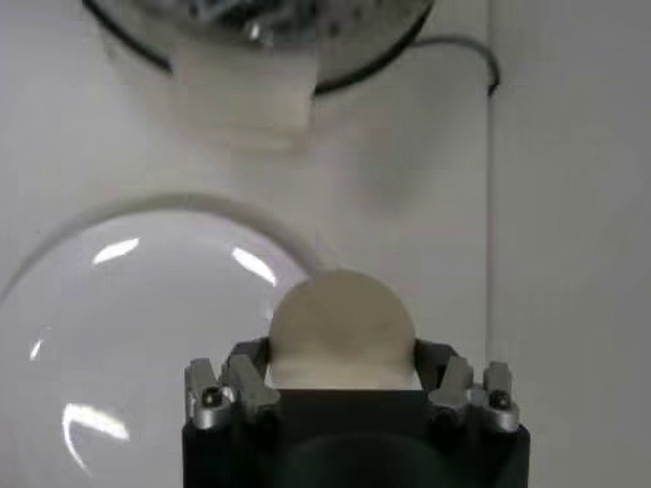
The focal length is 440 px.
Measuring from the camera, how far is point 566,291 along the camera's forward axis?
0.52 m

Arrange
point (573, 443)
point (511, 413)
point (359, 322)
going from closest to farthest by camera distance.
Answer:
point (511, 413)
point (359, 322)
point (573, 443)

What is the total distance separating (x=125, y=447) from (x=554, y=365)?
462mm

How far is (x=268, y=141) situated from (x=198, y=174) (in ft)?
0.27

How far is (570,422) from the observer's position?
0.49 meters

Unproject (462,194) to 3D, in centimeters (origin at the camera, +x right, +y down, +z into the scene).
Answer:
(15.7, -5.7, 50.2)

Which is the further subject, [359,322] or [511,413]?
[359,322]

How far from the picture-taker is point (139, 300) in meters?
0.40

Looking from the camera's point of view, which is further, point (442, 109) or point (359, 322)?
point (442, 109)

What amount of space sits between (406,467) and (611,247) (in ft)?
1.78

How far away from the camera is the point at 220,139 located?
1.455 ft

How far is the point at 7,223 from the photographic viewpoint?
389 millimetres

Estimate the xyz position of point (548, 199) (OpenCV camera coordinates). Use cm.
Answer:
(27.2, -5.4, 53.1)

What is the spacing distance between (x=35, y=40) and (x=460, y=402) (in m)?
0.49

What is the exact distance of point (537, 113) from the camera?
0.54 meters

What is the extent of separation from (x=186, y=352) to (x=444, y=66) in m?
0.43

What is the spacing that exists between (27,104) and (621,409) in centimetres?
72.5

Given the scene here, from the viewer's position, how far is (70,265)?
382mm

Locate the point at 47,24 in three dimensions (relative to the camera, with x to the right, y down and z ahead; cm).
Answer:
(-27.3, -21.5, 42.0)

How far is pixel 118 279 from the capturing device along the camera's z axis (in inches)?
15.64

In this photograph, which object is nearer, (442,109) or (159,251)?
(159,251)

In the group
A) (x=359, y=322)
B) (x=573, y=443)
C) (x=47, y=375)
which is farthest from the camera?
(x=573, y=443)

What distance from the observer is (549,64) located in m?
0.56
